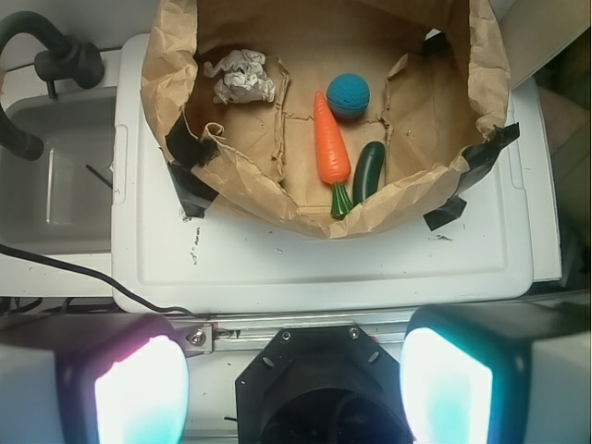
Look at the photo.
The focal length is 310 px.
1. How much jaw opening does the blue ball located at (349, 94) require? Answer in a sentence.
The real width of the blue ball located at (349, 94) is roughly 1.5 inches.
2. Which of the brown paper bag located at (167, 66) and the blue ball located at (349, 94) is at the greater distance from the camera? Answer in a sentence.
Between the brown paper bag located at (167, 66) and the blue ball located at (349, 94), the one lying at greater depth is the blue ball.
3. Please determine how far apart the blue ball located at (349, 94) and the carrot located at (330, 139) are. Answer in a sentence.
A straight line from the blue ball located at (349, 94) to the carrot located at (330, 139) would be 1.7 inches long.
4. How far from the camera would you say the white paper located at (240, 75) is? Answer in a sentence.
The camera is separated from the white paper located at (240, 75) by 10.4 inches.
